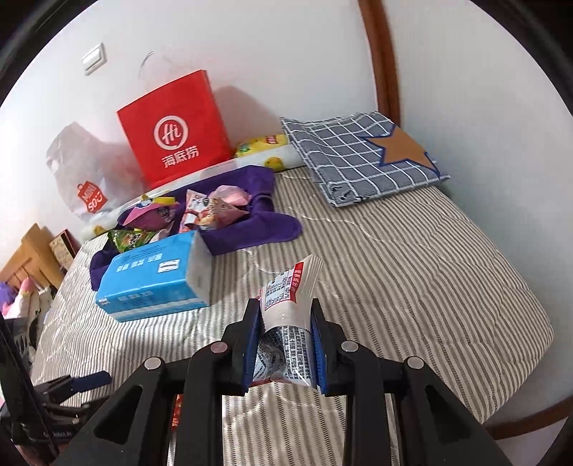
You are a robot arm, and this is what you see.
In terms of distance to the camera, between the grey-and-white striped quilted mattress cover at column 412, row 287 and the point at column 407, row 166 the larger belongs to the point at column 407, row 166.
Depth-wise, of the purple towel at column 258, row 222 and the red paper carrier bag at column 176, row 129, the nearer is the purple towel.
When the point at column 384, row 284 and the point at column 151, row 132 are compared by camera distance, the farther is the point at column 151, row 132.
